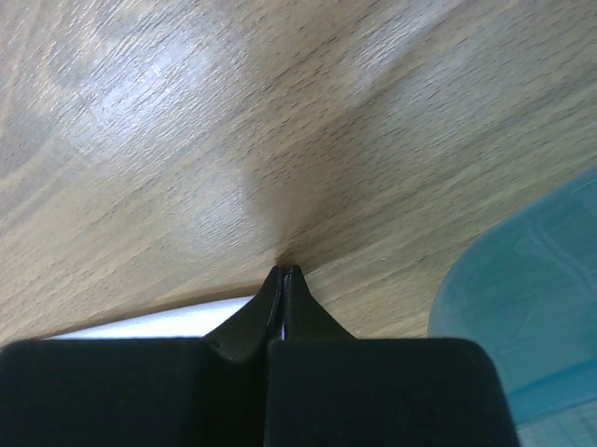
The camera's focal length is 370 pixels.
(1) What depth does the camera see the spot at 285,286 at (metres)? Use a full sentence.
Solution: Along the camera's viewing axis, the spot at 285,286 is 0.124 m out.
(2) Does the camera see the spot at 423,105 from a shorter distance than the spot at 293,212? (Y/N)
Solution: Y
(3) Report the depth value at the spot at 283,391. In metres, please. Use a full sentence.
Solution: In camera coordinates, the spot at 283,391 has a depth of 0.032 m.
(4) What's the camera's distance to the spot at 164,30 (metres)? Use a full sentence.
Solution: The spot at 164,30 has a depth from the camera of 0.099 m.
